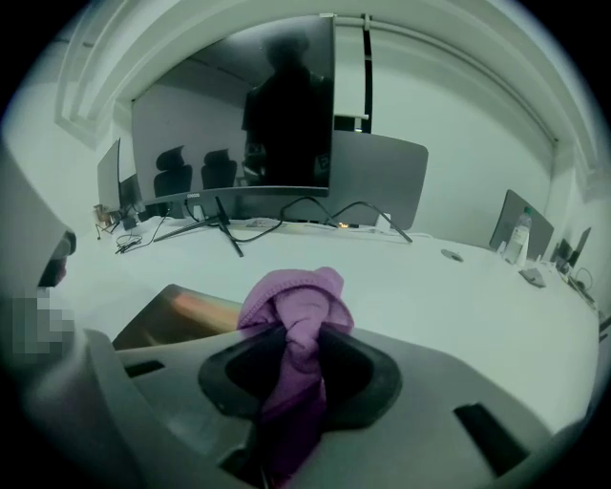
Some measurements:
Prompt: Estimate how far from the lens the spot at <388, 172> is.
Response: ~12.0 inches.

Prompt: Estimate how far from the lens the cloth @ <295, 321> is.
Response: ~3.7 inches.

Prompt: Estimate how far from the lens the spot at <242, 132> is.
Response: ~7.9 inches.

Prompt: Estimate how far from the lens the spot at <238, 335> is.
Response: ~2.9 inches.

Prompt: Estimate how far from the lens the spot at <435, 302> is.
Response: ~6.1 inches.

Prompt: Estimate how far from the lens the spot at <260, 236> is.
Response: ~13.1 inches.

